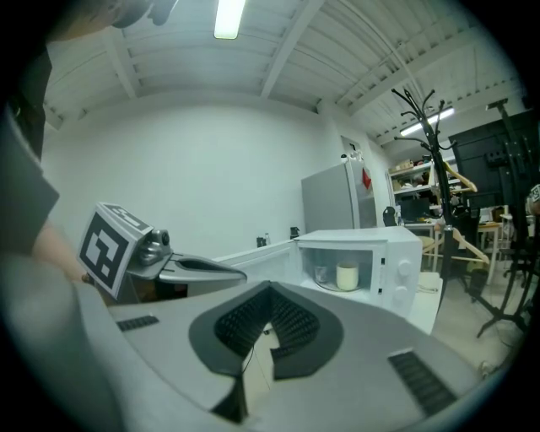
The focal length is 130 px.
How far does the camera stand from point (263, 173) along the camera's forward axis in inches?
48.73

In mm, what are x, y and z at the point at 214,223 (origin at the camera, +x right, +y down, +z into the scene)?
(-474, 74, 1042)

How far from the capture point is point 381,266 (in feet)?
0.966

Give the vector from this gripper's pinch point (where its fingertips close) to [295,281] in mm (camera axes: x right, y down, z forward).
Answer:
(117, 232, 394)

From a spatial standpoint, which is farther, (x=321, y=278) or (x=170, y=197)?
(x=170, y=197)

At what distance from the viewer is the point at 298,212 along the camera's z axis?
1.338 meters

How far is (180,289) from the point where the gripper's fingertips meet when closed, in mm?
85

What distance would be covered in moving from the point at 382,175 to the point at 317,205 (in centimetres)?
258.2

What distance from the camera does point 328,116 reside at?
4.966 feet

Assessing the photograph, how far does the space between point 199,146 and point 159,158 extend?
0.392 metres

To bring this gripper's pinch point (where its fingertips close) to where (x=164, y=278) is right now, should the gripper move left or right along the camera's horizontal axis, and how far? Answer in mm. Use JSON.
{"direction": "left", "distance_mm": 90}

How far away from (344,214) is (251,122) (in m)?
1.343

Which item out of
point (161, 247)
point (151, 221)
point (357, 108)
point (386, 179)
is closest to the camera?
point (161, 247)

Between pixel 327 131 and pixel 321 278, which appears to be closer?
pixel 321 278

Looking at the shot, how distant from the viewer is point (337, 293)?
394mm

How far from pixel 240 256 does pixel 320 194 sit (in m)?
0.972

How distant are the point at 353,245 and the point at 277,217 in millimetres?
910

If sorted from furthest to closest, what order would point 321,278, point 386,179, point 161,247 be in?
point 386,179, point 321,278, point 161,247

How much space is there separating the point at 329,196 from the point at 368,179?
38.7 cm

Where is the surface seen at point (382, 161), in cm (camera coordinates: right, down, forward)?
(280.8, -132.2, 242.2)

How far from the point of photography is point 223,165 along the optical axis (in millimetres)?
1104

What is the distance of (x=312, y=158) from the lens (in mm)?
1485

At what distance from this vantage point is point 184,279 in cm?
10.0

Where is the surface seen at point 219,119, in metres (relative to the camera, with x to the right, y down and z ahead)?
(-0.534, -1.017, 1.121)

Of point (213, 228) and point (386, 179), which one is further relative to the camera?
point (386, 179)

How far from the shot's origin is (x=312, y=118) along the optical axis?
1603mm

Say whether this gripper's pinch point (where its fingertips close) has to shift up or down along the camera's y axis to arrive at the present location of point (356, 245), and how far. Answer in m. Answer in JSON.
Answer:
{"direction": "down", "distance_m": 0.045}
